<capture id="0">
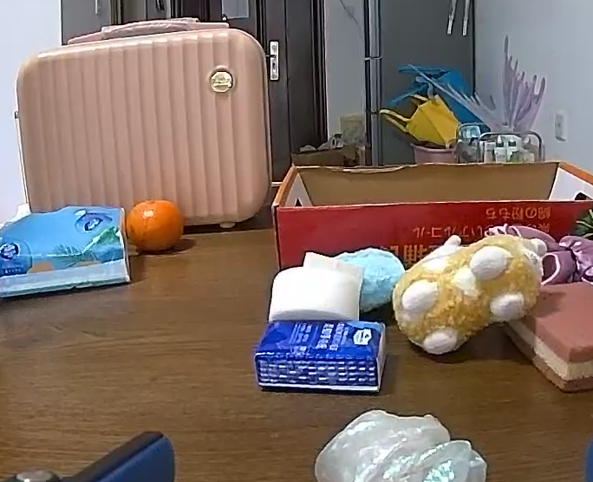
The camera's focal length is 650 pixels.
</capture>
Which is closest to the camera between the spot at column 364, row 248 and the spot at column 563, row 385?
The spot at column 563, row 385.
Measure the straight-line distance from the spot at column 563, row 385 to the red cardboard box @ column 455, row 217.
Roughly 0.219 m.
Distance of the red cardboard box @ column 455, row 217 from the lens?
Roughly 0.542 m.
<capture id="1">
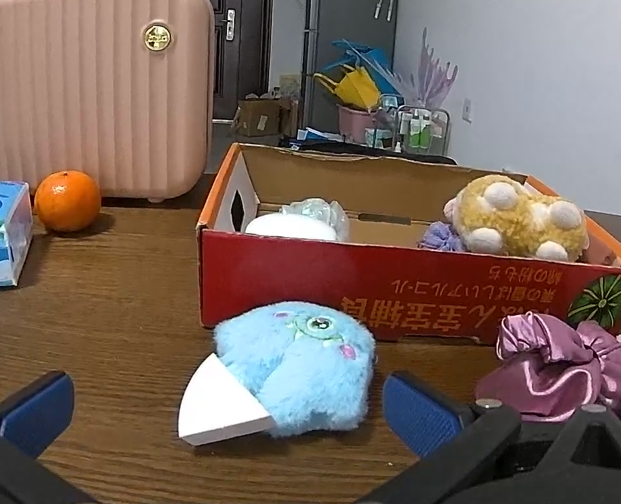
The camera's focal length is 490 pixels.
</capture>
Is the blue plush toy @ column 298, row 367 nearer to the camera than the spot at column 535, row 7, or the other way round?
The blue plush toy @ column 298, row 367.
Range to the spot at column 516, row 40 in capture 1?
Roughly 1.447 m.
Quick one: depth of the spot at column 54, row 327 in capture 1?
Roughly 0.285 m.
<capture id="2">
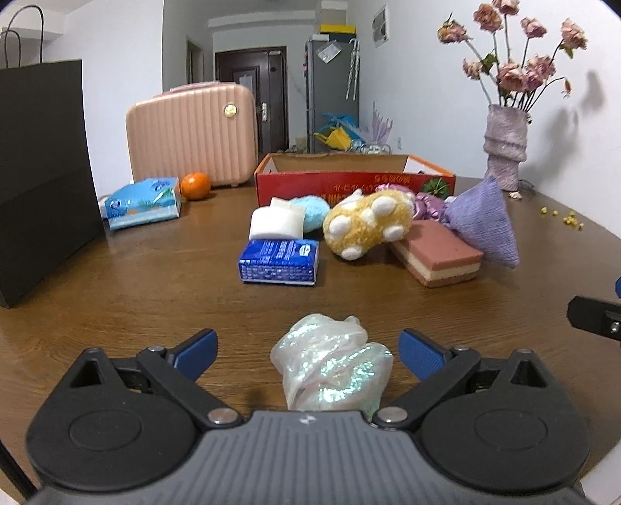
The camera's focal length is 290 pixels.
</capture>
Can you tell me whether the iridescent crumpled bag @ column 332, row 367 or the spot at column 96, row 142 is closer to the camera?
The iridescent crumpled bag @ column 332, row 367.
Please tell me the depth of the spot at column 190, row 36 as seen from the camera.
Roughly 2.637 m.
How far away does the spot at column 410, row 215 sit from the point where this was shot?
Roughly 0.283 m.
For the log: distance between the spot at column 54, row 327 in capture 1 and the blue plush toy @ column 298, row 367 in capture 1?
Roughly 0.169 m.
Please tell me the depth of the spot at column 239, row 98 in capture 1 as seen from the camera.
Roughly 4.634 m.
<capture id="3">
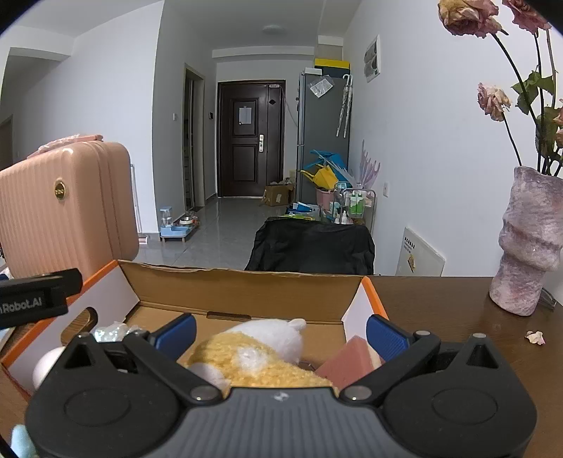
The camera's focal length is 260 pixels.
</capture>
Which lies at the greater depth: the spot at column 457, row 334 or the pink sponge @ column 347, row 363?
The spot at column 457, row 334.
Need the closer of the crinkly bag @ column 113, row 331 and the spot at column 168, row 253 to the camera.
The crinkly bag @ column 113, row 331.
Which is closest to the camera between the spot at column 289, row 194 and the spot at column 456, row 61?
The spot at column 456, row 61.
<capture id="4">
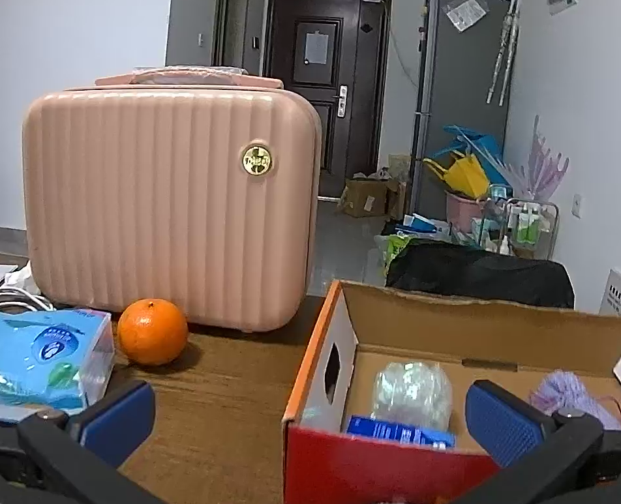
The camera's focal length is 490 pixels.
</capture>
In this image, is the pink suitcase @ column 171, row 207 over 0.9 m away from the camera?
No.
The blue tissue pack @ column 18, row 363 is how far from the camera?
Roughly 0.299 m.
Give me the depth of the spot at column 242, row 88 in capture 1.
Roughly 4.586 m.
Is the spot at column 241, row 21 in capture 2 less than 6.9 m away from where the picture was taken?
Yes.
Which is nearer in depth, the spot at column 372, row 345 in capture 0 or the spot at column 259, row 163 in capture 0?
The spot at column 372, row 345 in capture 0.
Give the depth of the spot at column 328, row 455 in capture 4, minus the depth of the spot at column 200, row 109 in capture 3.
-3.059 m.
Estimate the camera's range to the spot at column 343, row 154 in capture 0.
Roughly 4.580 m.
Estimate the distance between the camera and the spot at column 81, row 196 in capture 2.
Roughly 0.370 m.
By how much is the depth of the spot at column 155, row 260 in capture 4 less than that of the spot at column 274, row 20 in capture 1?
3.864 m.
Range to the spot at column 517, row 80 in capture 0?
Roughly 2.522 m.
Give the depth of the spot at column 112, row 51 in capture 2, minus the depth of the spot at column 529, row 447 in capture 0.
1.524 m.
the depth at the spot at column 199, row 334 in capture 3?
Roughly 0.294 m.
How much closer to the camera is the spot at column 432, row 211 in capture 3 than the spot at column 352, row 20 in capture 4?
3.316 m.
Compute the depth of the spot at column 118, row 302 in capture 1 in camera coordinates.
Roughly 0.324 m.
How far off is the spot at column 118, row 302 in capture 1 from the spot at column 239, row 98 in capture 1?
Roughly 4.616 m.
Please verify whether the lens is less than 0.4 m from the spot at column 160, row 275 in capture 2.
Yes.
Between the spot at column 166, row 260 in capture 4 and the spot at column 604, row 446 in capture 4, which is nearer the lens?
The spot at column 604, row 446 in capture 4.
